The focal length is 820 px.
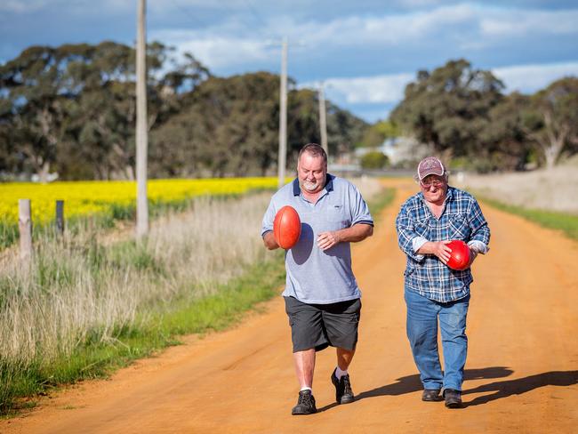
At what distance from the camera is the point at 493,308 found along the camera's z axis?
37.3ft

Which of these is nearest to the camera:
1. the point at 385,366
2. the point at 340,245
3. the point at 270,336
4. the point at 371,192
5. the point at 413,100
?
the point at 340,245

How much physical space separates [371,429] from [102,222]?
13524 millimetres

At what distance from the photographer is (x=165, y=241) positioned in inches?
601

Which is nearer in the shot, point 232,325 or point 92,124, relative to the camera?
point 232,325

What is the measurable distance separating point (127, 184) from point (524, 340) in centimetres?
3776

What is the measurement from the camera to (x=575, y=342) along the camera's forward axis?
29.2ft

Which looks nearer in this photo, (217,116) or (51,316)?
(51,316)

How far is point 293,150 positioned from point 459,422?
226 ft

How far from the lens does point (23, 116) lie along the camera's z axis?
210 feet

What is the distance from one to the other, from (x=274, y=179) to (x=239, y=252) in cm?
4118

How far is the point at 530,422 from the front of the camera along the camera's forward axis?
5727 mm

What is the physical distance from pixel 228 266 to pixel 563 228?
12679mm

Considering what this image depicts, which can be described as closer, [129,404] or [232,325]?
[129,404]

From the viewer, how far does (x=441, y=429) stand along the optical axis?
5.59 m

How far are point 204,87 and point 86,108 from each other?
1107 cm

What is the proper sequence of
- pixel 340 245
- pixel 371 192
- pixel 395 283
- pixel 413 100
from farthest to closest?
pixel 413 100 → pixel 371 192 → pixel 395 283 → pixel 340 245

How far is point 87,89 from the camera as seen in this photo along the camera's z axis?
216 feet

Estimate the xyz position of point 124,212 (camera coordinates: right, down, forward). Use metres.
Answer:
(-4.63, -0.14, 23.22)

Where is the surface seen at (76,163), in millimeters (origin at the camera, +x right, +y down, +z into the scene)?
(-18960, -4810, 73500)

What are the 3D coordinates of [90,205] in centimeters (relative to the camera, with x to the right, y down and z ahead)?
(-582, -33, 2408)

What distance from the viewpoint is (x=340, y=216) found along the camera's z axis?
19.7 feet

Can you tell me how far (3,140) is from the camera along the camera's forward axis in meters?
63.1
